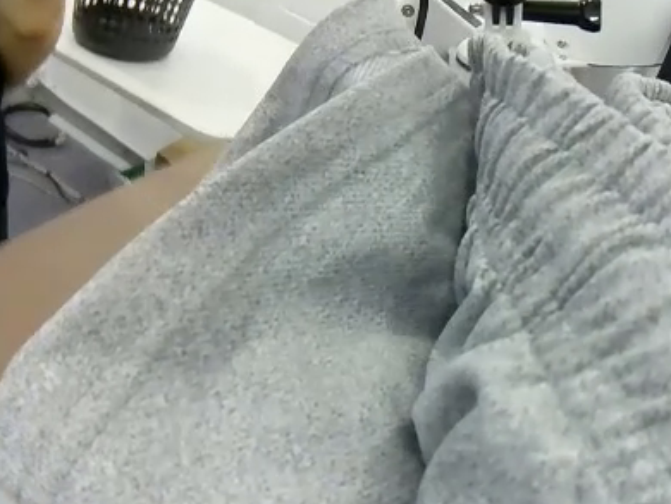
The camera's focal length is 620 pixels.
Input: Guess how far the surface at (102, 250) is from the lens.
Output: 59.3 centimetres
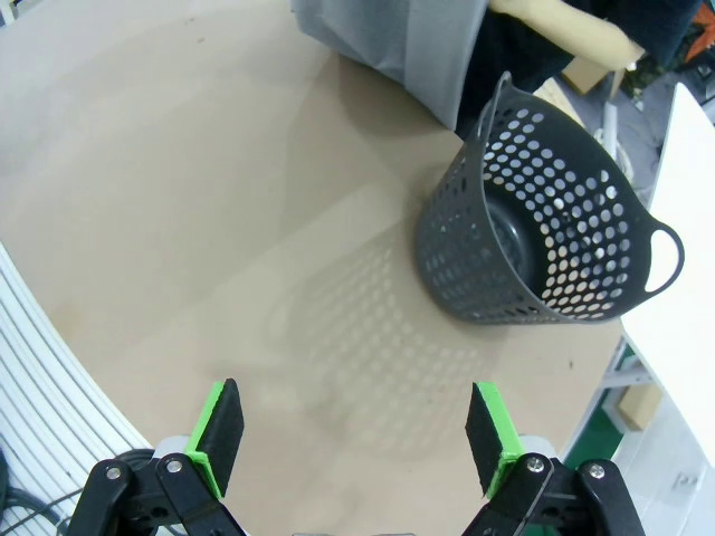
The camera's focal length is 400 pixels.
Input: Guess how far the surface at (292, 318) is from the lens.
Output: 45.5 centimetres
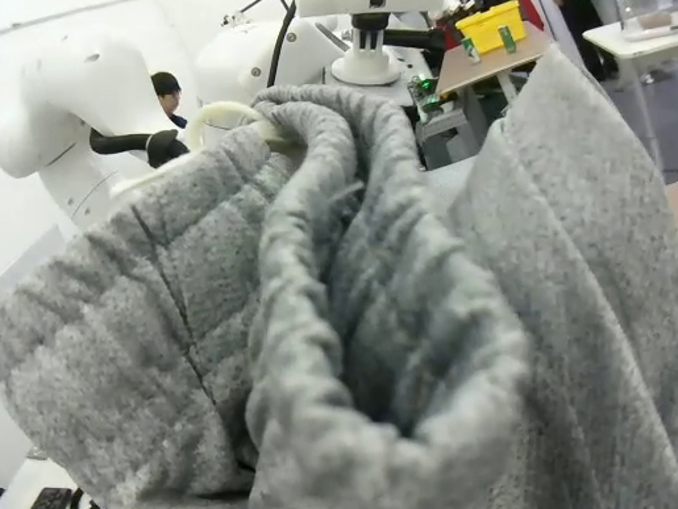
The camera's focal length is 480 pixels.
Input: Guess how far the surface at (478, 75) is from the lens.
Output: 193.8 centimetres
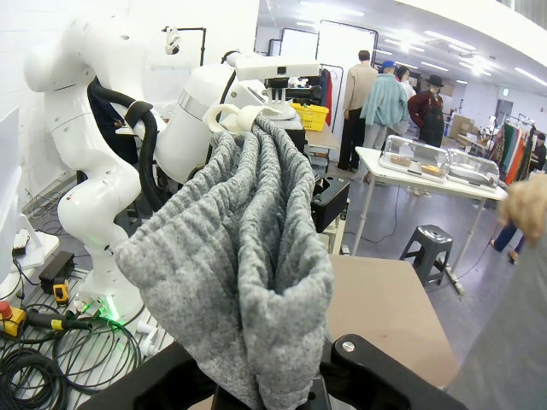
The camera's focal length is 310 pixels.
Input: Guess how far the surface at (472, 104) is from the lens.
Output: 467.3 centimetres
